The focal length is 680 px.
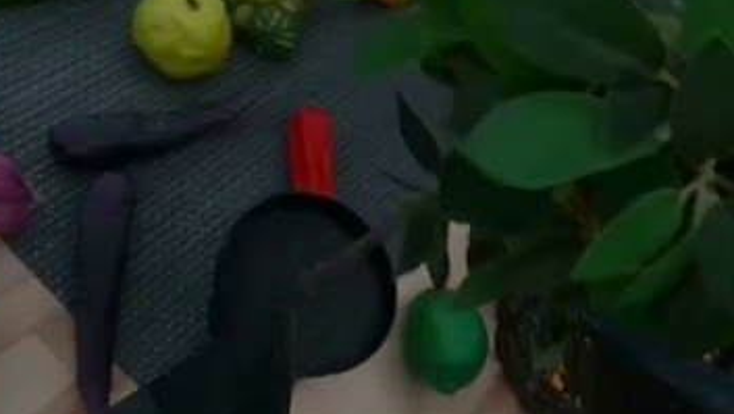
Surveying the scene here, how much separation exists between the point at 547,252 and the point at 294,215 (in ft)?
0.931

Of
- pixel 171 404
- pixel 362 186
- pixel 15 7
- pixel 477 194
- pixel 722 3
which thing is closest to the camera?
pixel 171 404

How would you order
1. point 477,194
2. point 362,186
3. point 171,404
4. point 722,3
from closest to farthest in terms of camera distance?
point 171,404
point 722,3
point 477,194
point 362,186

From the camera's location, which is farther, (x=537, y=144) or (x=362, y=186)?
(x=362, y=186)

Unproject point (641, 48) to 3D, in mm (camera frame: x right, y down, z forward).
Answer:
(65, -38, 160)

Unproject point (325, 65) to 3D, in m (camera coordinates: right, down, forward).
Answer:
(-0.039, -0.132, 0.635)

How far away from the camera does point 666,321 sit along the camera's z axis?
0.184m

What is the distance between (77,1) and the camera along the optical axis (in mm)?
539

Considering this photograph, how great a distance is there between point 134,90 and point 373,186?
0.215m

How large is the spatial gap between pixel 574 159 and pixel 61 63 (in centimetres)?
45.8

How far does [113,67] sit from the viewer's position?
20.87 inches

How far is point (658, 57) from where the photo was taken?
0.521ft

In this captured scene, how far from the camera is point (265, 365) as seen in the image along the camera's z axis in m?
0.085

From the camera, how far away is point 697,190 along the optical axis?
165mm

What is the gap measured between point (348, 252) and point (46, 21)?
297 millimetres

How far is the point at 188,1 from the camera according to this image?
1.687 ft

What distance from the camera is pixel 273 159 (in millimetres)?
567

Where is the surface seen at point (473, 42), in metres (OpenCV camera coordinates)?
(0.032, -0.050, 0.206)

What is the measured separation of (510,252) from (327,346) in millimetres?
251

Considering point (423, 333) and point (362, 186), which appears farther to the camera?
point (362, 186)

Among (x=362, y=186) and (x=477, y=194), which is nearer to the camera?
(x=477, y=194)

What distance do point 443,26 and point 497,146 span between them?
0.067 metres

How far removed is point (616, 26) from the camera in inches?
6.29
